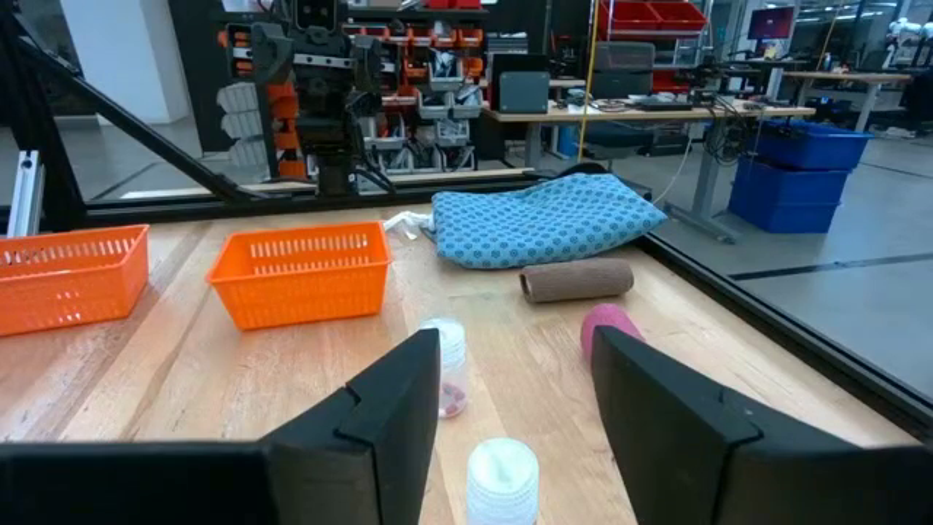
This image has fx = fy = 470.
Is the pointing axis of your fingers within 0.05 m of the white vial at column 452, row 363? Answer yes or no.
no
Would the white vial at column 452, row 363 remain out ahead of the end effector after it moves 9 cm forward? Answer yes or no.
yes
